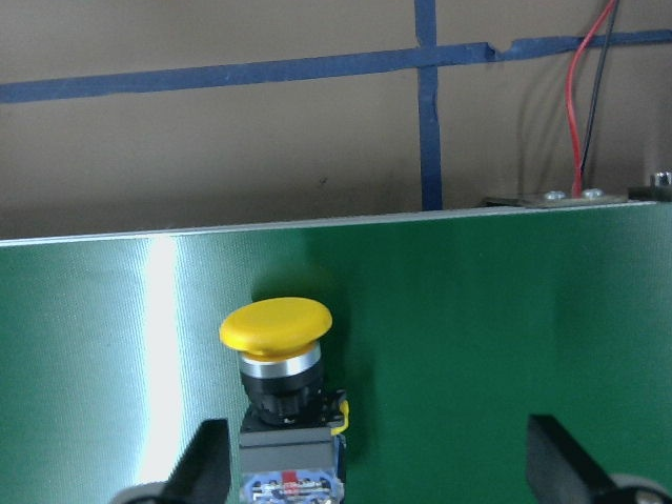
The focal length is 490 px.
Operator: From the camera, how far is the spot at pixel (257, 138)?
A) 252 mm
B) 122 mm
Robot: A
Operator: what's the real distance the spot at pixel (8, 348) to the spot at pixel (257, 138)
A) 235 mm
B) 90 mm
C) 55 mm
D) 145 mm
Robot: D
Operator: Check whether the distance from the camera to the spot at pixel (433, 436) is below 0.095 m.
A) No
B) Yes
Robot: A
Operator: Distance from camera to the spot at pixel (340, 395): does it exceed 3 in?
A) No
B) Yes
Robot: B
